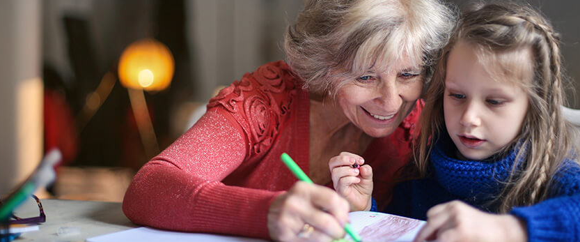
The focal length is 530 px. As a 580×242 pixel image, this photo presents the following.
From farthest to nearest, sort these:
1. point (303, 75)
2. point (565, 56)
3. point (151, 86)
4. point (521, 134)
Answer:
point (151, 86) → point (565, 56) → point (303, 75) → point (521, 134)

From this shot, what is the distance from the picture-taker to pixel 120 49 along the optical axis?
449 centimetres

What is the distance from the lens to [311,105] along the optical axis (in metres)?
1.41

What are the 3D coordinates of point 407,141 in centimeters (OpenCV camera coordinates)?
(32, 6, 143)

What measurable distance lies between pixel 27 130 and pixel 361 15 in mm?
3643

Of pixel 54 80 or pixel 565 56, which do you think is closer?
pixel 565 56

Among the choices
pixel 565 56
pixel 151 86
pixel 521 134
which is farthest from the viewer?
pixel 151 86

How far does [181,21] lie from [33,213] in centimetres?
349

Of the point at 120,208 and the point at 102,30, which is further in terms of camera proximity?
the point at 102,30

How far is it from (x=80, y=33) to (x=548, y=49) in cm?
423

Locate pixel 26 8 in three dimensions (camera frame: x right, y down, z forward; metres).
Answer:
(-1.96, -0.84, 4.02)

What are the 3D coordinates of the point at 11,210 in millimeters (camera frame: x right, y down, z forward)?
(-304, 97, 592)

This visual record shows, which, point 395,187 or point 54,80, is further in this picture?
point 54,80

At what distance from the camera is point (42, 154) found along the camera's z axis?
13.9 ft

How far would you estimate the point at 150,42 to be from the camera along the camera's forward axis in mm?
4370

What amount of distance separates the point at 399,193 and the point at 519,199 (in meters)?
0.34

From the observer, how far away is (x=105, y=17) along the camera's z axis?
450cm

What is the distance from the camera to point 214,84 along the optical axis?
4571mm

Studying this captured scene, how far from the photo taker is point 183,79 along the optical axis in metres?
4.45

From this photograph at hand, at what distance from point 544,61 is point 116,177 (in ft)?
12.9

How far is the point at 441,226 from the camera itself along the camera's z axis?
766mm

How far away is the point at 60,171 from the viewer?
4332 mm

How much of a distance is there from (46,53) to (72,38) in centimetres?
25
